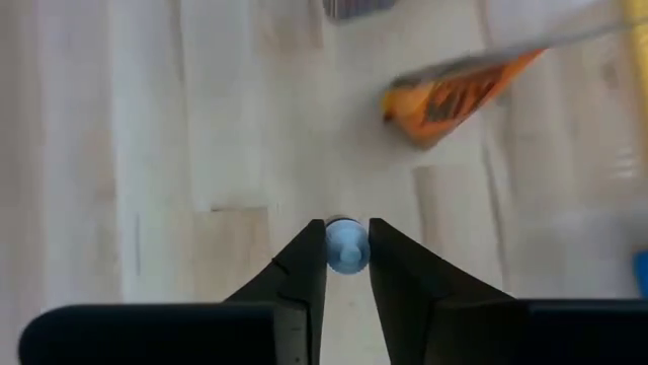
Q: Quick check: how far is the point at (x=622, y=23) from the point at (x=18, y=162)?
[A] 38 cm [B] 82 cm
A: A
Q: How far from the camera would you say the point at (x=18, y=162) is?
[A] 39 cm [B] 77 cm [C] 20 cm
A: C
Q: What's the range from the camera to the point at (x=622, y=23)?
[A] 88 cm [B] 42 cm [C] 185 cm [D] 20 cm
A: D
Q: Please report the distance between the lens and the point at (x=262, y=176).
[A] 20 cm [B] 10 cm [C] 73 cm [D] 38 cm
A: A
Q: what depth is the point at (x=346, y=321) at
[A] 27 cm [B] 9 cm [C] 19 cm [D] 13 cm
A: C
